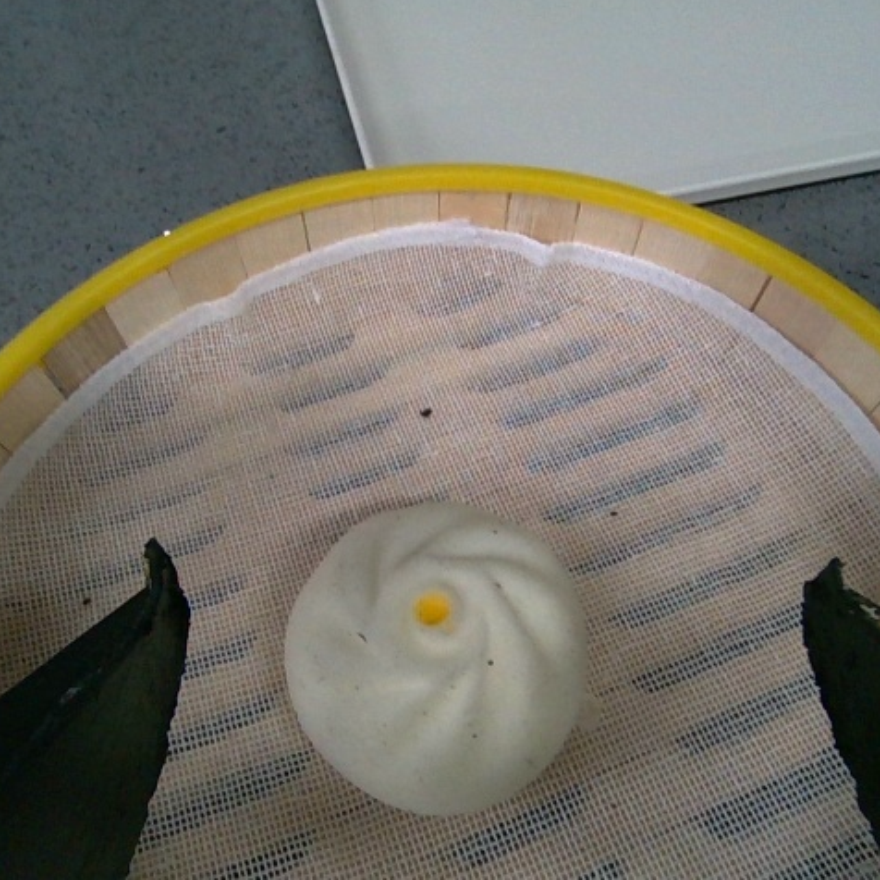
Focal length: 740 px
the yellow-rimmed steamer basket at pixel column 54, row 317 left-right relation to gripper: left
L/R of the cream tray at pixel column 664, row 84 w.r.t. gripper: right
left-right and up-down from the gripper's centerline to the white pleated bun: left 6 mm, down 22 mm
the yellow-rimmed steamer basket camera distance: 158 mm
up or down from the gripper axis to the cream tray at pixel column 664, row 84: up
